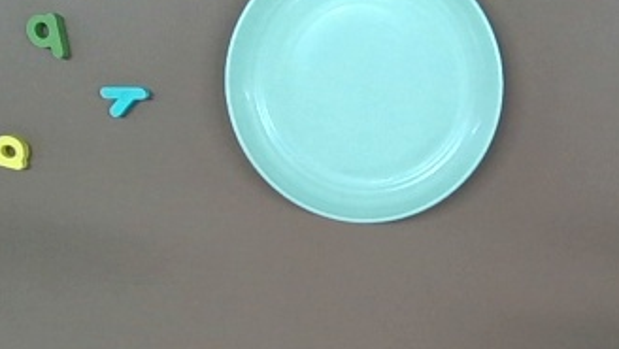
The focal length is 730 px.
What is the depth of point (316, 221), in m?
0.575
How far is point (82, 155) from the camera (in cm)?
56.9
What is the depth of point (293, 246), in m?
0.581
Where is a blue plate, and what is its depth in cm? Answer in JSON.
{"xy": [363, 85], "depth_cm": 54.2}
